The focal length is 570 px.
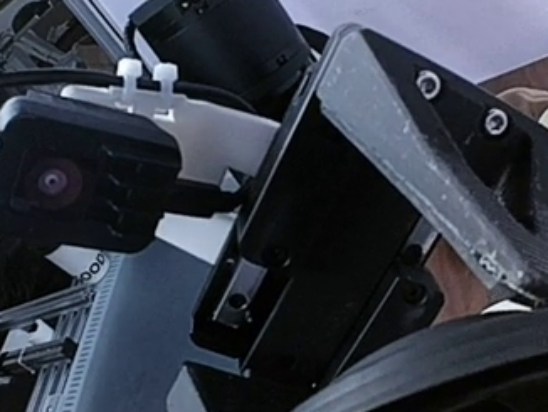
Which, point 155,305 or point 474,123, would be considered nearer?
point 474,123

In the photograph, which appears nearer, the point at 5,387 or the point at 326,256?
the point at 326,256

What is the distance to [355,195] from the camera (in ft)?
0.523

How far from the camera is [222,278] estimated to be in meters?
0.179

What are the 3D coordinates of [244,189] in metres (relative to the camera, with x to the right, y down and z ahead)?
(-0.009, -0.005, 0.177)

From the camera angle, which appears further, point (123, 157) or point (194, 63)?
point (194, 63)

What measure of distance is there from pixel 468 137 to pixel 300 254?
0.058m

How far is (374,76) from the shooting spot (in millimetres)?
120

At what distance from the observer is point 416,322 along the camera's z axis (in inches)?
6.75

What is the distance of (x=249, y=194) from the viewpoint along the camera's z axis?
16.4 cm

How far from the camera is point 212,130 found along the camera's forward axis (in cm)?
17.1

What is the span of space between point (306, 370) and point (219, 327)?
0.105 feet

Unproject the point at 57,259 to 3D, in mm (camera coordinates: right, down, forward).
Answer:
(-351, 88, 881)

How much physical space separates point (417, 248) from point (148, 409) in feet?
1.906

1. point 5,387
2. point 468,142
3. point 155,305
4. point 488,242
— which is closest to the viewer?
point 488,242

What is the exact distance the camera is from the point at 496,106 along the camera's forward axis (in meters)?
0.137

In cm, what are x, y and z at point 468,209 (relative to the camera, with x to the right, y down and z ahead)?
(3.4, 0.1, 9.5)

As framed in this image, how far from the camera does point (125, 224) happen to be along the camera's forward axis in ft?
0.487

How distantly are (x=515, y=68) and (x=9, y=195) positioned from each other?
0.822 m

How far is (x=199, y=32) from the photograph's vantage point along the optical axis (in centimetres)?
20.8

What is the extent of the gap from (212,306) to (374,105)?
0.311 feet

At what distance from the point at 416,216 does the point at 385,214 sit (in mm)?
10

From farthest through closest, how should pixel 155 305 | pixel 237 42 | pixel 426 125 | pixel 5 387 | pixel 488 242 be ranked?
1. pixel 5 387
2. pixel 155 305
3. pixel 237 42
4. pixel 426 125
5. pixel 488 242
